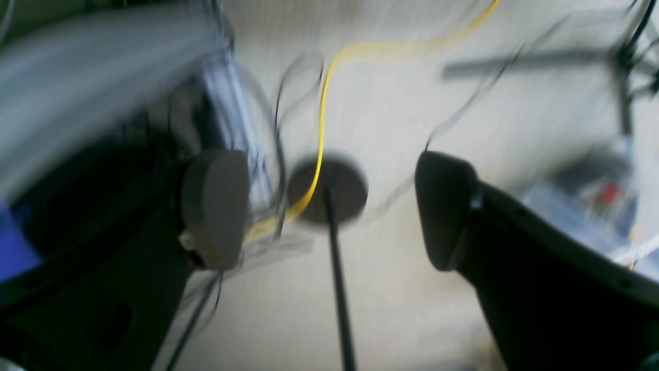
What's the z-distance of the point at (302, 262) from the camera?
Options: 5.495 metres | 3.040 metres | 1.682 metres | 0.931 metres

0.931 metres

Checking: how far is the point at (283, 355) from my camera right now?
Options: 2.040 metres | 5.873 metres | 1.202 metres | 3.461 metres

1.202 metres

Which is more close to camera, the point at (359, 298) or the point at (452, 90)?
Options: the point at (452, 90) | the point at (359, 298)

the point at (452, 90)

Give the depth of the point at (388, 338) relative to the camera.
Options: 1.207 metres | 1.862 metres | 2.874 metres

1.207 metres

